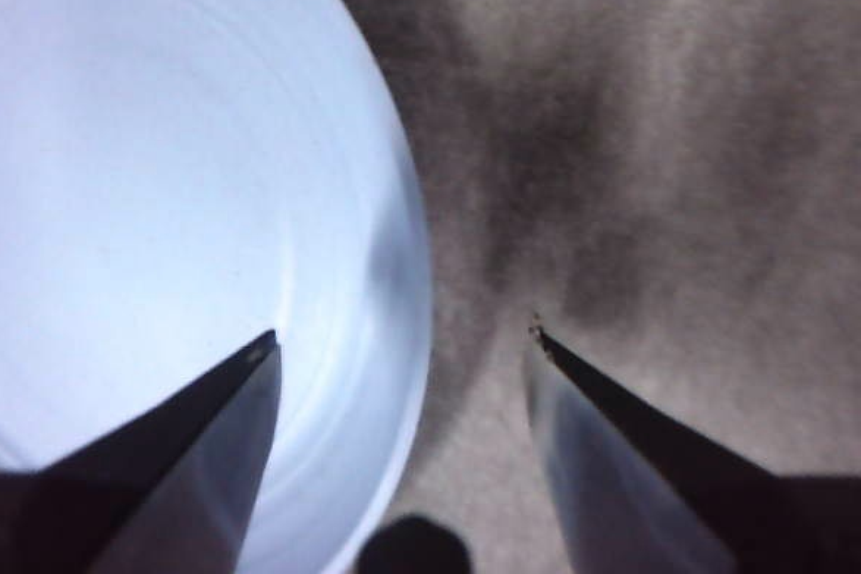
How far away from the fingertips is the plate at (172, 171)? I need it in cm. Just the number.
9.0
